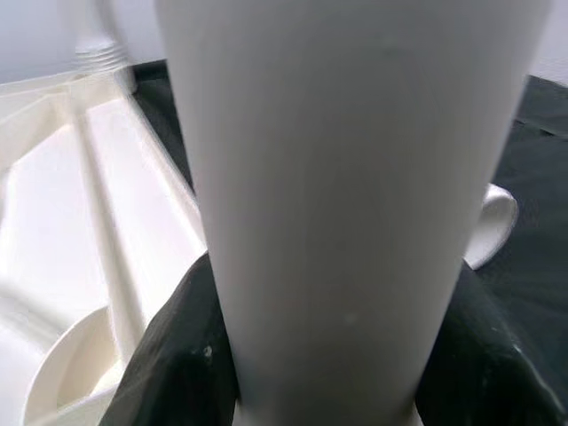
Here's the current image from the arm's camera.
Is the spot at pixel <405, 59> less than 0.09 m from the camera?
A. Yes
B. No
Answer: A
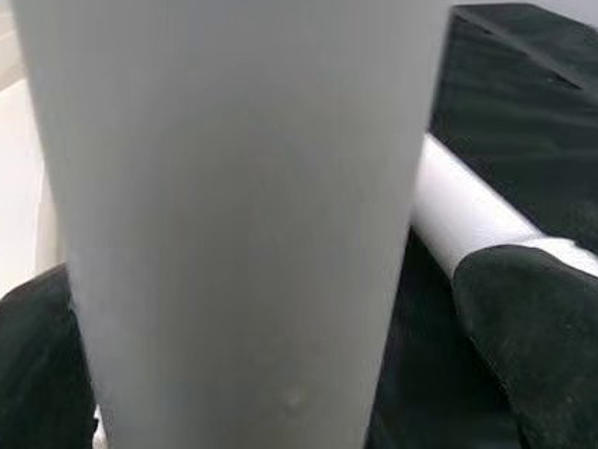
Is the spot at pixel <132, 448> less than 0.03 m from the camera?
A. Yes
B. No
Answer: B
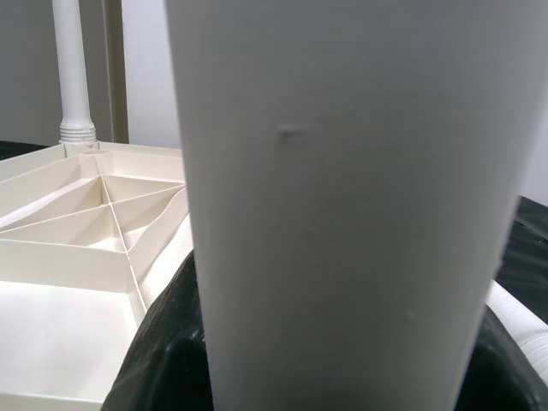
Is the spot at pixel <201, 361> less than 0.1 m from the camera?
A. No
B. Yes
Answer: B
